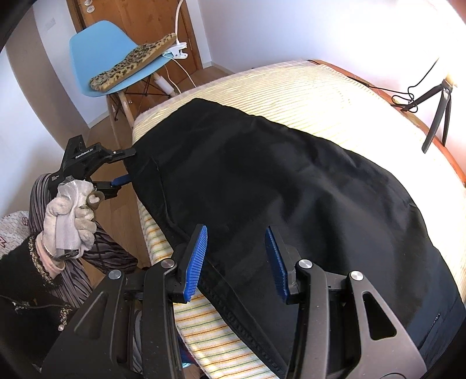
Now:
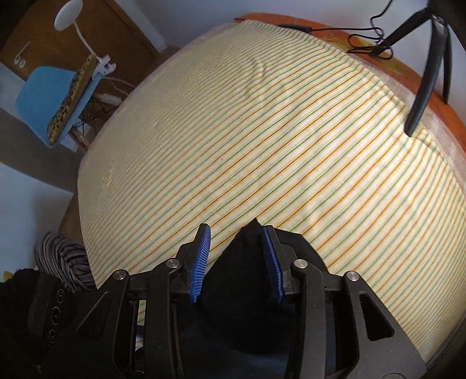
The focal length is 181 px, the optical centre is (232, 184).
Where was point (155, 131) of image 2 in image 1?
[271, 108]
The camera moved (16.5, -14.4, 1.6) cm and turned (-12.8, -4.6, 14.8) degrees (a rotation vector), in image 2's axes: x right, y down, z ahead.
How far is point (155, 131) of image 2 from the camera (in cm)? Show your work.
Match in image 1: (271, 108)
Lens distortion: too large to triangulate
Depth by eye ≈ 24.8 cm
